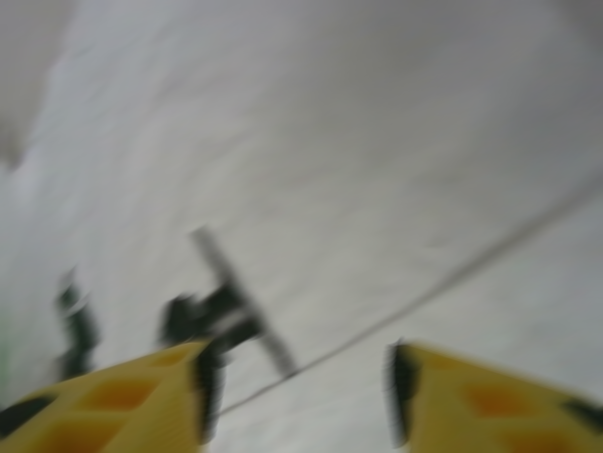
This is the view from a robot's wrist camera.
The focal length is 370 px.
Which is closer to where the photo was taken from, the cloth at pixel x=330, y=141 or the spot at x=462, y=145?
spot at x=462, y=145
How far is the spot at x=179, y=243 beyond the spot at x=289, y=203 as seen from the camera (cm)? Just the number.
5.6
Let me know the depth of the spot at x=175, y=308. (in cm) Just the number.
26.8
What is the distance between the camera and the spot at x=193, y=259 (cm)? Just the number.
24.9
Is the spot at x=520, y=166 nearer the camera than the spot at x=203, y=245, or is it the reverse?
spot at x=520, y=166
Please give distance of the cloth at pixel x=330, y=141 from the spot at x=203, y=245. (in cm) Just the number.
11.2
